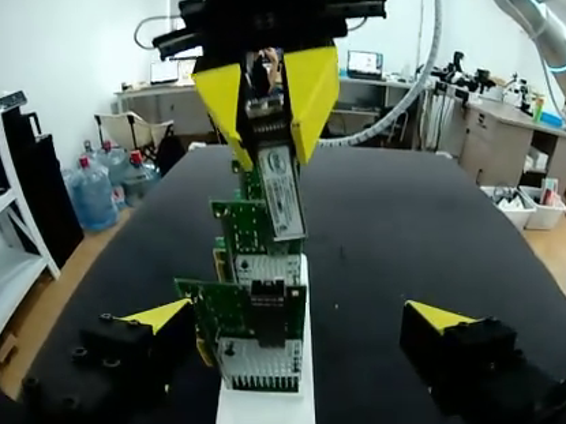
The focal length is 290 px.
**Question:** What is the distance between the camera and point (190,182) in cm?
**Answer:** Maybe 55.8cm.

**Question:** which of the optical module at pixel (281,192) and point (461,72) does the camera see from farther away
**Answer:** Farther: point (461,72)

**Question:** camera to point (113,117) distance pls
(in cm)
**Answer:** The depth is 175.2cm.

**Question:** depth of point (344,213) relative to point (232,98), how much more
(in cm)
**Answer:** That's about 32.5cm.

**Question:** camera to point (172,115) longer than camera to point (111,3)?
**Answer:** yes

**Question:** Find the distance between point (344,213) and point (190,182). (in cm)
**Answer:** Roughly 31.1cm.

